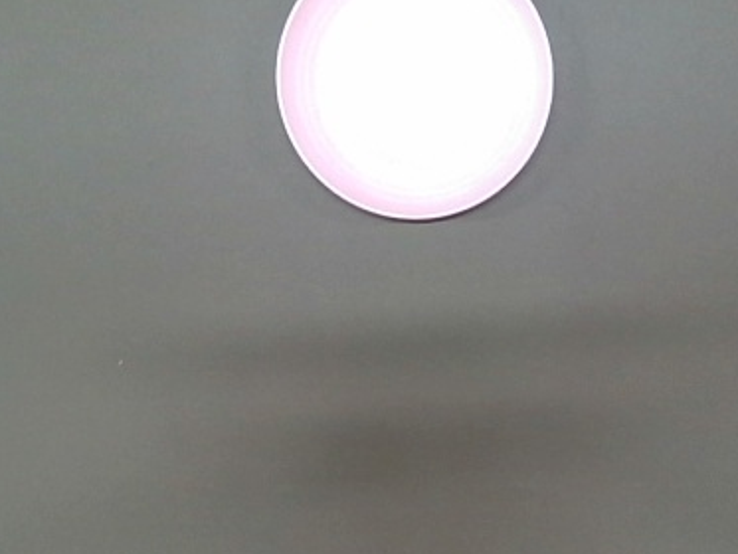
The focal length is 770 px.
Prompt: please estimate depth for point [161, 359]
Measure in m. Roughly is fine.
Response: 0.62

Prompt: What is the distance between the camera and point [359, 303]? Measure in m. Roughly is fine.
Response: 0.60

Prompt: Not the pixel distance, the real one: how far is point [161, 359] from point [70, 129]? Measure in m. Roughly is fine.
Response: 0.19

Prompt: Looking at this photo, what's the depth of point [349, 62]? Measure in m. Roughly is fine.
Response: 0.56

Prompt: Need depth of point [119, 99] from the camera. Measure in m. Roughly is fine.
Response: 0.59

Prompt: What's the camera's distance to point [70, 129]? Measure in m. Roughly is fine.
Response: 0.60

